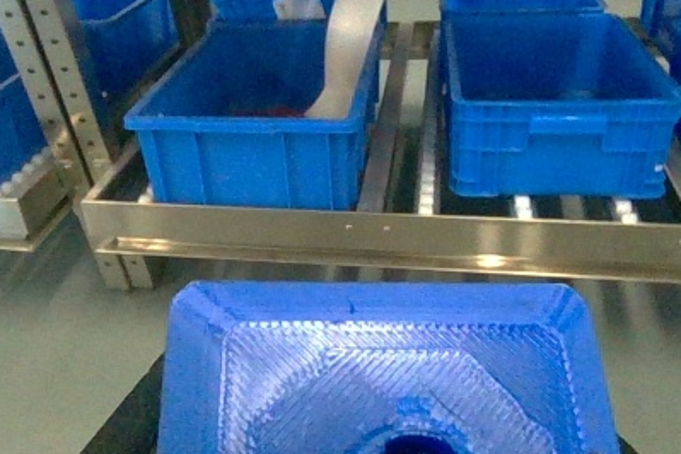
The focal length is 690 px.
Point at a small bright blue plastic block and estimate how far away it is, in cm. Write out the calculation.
Pixel: (400, 439)
Endpoints: (159, 438), (615, 438)
Apparent span = 615 - 159 = 456 px
Real span ≈ 4.5 cm
Depth = focal length × real span / apparent span = 690 × 4.5 / 456 = 6.8 cm
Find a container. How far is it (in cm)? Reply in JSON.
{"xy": [529, 137], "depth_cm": 103.0}
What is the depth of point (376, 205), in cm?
106.9
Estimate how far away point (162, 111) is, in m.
1.157
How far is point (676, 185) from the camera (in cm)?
105.2
